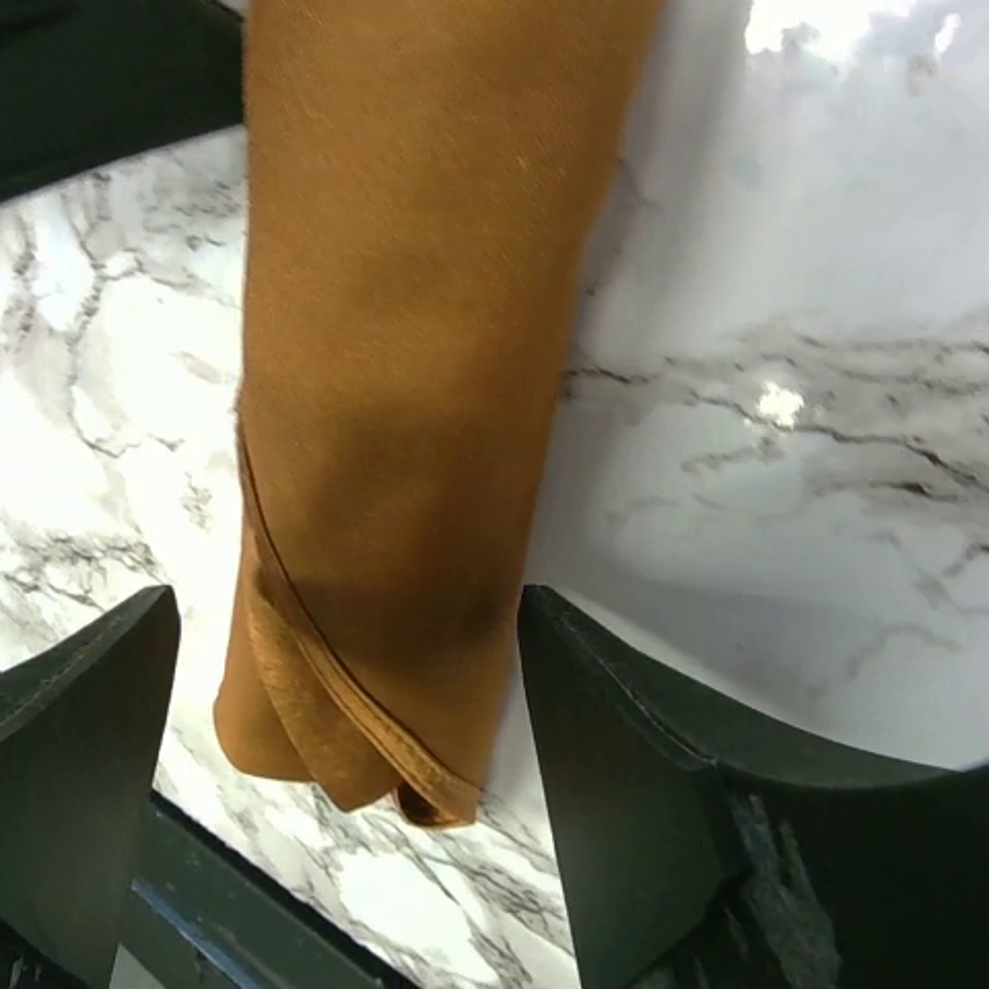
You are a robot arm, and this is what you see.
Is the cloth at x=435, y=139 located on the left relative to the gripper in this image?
No.
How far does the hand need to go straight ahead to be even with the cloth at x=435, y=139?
2.4 centimetres.
